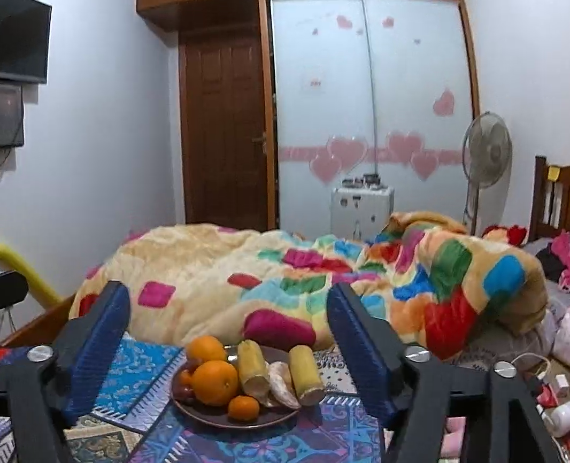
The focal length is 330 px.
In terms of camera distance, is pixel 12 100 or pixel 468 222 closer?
pixel 12 100

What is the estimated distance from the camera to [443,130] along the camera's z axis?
6.726 feet

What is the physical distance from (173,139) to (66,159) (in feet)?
4.800

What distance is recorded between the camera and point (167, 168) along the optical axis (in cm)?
283.2

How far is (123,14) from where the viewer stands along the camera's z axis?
1842 millimetres

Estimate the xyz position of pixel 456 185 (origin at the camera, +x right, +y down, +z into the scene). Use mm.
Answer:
(1237, -297, 2114)

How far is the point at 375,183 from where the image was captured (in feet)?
6.480

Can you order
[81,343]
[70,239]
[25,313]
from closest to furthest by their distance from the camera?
1. [81,343]
2. [25,313]
3. [70,239]

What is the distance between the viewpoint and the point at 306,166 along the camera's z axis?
2251mm

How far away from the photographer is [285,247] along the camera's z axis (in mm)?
1220

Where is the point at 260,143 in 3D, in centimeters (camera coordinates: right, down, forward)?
(-20.2, -76.2, 280.7)

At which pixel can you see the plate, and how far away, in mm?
[236, 421], 357 mm

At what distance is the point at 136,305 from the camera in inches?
30.34

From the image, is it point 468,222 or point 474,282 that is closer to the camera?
point 474,282

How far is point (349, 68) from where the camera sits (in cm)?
204.0

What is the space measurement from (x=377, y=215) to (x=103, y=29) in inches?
83.65

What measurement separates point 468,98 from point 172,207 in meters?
2.695

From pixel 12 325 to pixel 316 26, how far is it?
8.420ft
